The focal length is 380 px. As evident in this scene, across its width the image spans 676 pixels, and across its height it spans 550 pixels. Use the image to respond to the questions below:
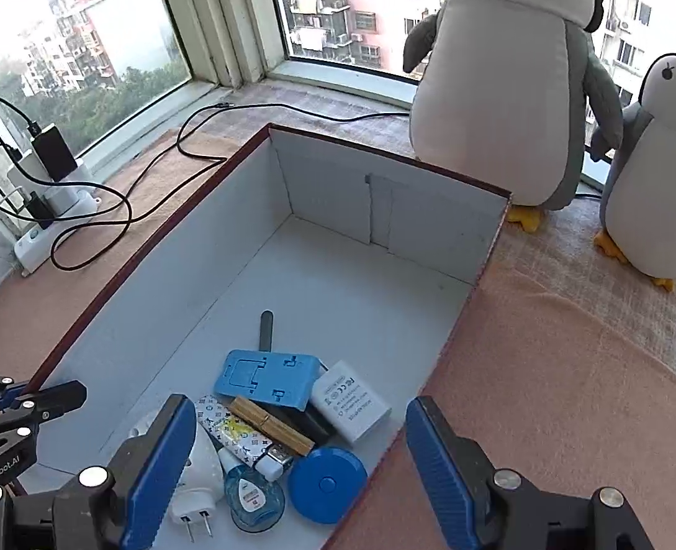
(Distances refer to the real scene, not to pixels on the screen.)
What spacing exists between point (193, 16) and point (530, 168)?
50.4cm

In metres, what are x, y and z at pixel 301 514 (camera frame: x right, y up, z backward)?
(-0.019, -0.144, -0.198)

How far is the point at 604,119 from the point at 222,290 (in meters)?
0.364

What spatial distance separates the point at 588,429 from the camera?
220 millimetres

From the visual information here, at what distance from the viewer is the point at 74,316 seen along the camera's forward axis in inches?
12.41

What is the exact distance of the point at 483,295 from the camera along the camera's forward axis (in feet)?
0.964

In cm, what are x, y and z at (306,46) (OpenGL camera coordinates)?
(-4.0, 36.1, -52.6)

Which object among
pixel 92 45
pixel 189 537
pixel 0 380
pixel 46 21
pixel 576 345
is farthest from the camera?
pixel 92 45

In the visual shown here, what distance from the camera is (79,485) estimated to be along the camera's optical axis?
58 mm

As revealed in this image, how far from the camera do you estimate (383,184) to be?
271 mm

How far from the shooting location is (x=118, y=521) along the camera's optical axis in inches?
2.21

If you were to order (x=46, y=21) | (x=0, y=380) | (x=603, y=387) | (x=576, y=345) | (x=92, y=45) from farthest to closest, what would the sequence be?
(x=92, y=45)
(x=46, y=21)
(x=576, y=345)
(x=603, y=387)
(x=0, y=380)

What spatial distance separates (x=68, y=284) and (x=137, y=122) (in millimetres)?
284

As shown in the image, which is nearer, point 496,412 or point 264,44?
point 496,412

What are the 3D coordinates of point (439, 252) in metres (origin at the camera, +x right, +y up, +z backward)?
(0.079, 0.018, -0.293)

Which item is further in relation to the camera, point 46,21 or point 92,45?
point 92,45

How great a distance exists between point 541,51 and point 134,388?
0.406 m

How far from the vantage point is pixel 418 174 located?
245 mm

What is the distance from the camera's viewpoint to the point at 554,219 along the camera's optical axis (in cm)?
34.2

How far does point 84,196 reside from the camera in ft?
1.289

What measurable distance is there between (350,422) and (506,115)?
0.265 m

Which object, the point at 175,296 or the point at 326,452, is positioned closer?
the point at 326,452

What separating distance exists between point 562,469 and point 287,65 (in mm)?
627
